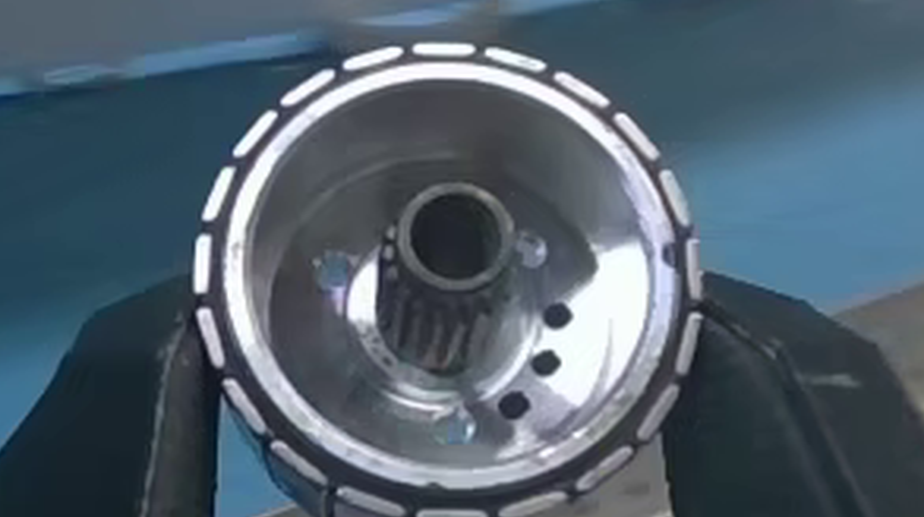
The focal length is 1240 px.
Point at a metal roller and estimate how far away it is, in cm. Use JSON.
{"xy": [446, 278], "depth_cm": 9.8}
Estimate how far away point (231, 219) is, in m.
0.095
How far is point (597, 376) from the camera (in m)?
0.093
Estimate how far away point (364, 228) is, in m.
0.102
